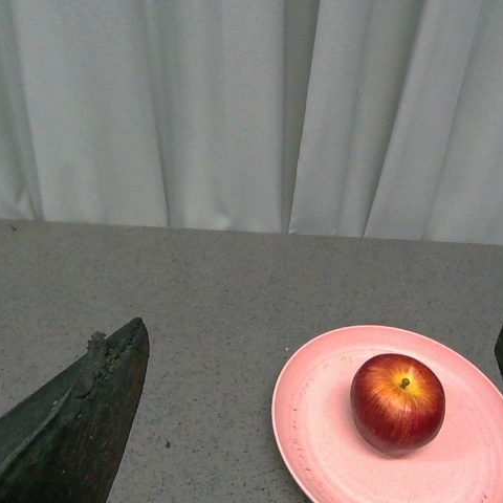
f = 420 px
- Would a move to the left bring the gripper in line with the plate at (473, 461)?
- no
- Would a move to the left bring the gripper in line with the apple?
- no
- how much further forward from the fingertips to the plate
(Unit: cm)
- 14.9 cm
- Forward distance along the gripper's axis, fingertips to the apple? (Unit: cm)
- 15.6 cm
